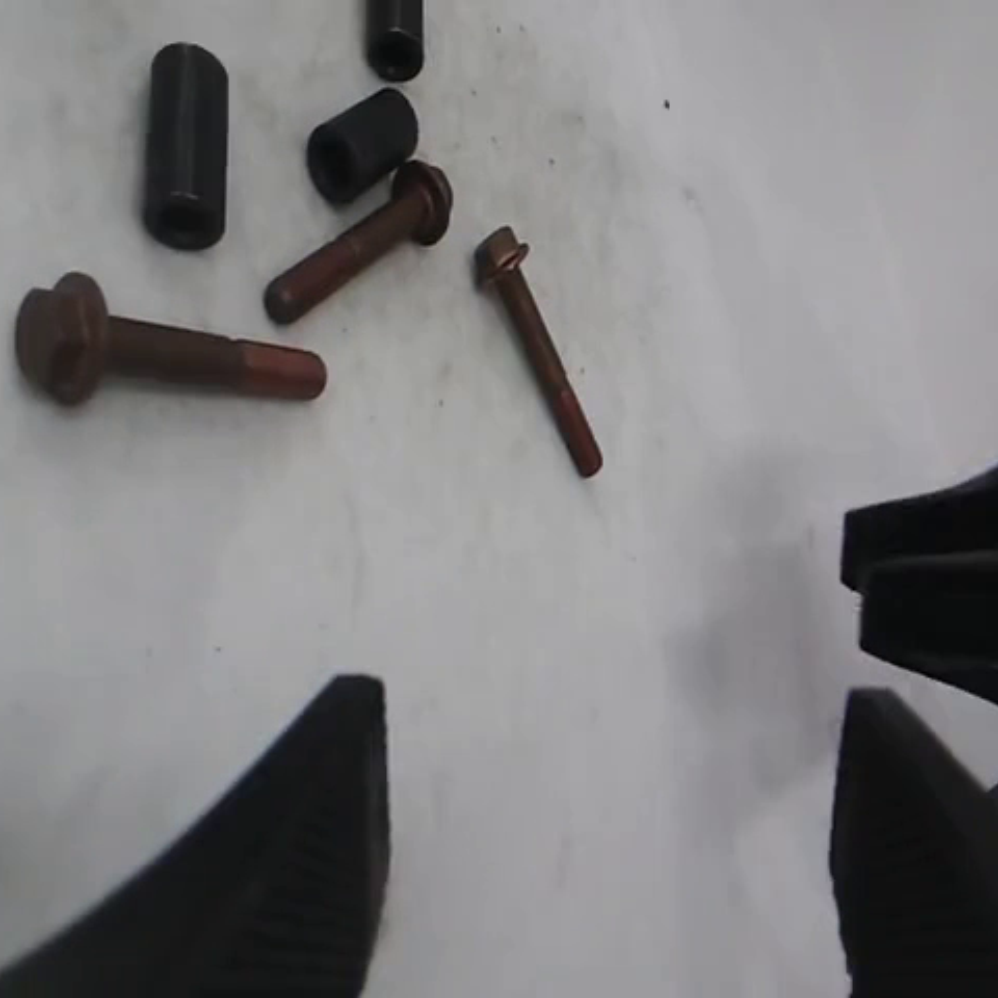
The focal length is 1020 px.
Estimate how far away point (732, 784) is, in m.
0.290
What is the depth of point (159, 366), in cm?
16.3
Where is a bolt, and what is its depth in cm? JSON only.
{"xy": [500, 258], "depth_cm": 24.8}
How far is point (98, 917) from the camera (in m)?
0.076
